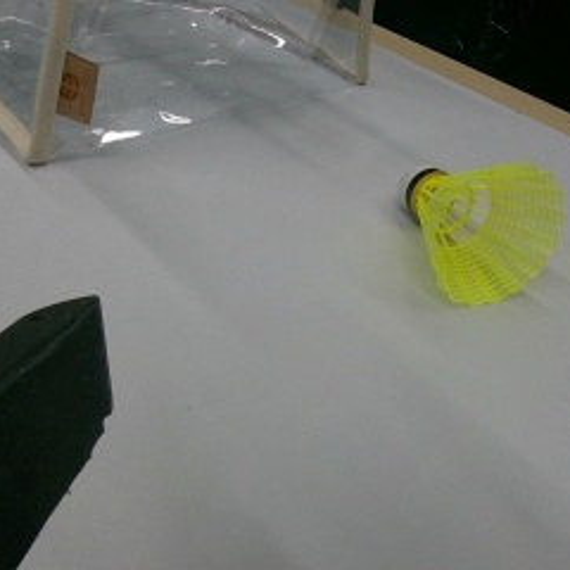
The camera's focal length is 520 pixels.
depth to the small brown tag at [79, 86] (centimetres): 25.7
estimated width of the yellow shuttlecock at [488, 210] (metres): 0.057
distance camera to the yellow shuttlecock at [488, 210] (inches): 9.7
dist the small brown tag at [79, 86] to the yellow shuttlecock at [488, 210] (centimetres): 21.1
